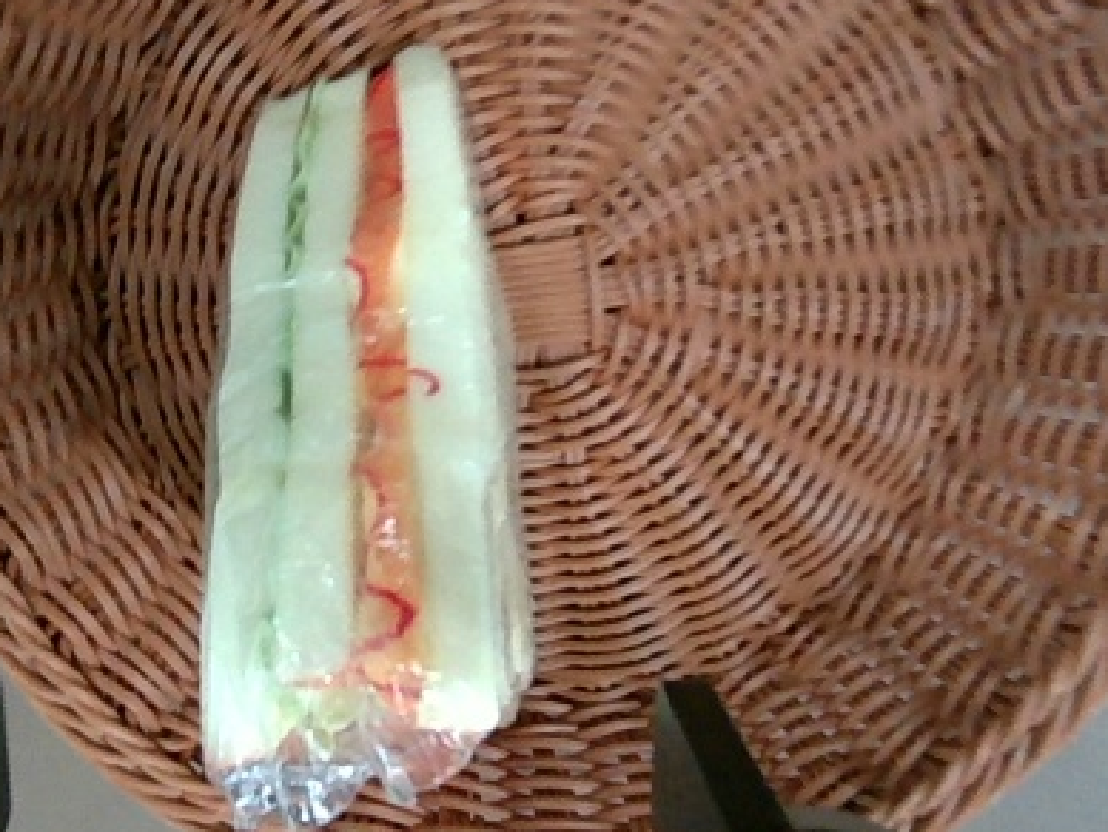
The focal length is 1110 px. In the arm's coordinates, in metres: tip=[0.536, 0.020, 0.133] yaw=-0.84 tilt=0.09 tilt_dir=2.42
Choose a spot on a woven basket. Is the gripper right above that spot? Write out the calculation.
Woven basket: pixel (841, 12)
Spot straight below the gripper: (348, 663)
Gap right in the picture ≈ 0.100 m
Gap up in the picture ≈ 0.109 m
Picture right, in the arm's axes = (cos(yaw), sin(yaw)) = (cos(-0.84), sin(-0.84)) = (0.667, -0.745)
Picture up, in the arm's axes = (-sin(yaw), cos(yaw)) = (0.745, 0.667)
Move = gap right × picture right + gap up × picture up = 0.100 × (0.667, -0.745) + 0.109 × (0.745, 0.667) = (0.148, -0.002) m
New position = tip + move = (0.536, 0.020) + (0.148, -0.002) = (0.684, 0.018) m
Distance to move = √(0.148² + (-0.002)²) = 0.148 m
Lined up (within 0.02 m)? 0.148 ≥ 0.02, so no
